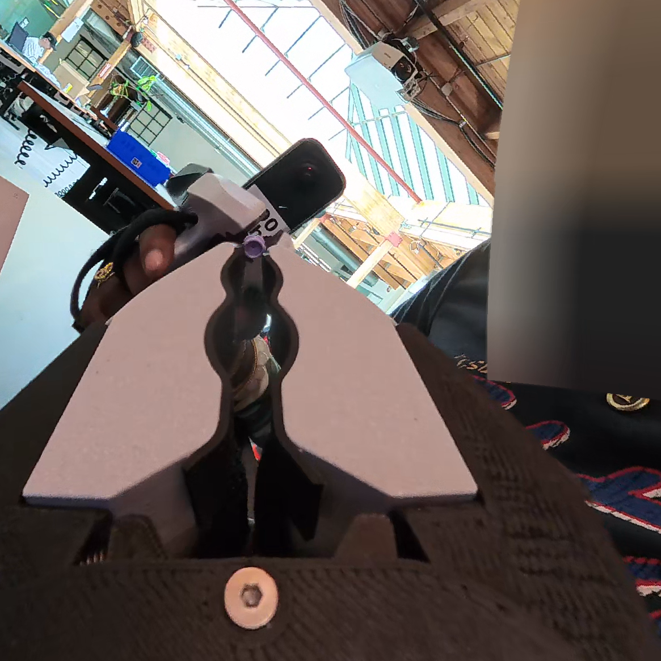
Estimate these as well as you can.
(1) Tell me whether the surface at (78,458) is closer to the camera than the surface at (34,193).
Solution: yes
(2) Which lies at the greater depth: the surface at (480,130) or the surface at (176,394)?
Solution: the surface at (480,130)
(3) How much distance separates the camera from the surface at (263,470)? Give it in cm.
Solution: roughly 26.0 cm
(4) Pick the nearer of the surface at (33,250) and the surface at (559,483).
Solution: the surface at (559,483)
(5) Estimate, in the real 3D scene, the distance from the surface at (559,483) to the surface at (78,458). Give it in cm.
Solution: roughly 7.0 cm
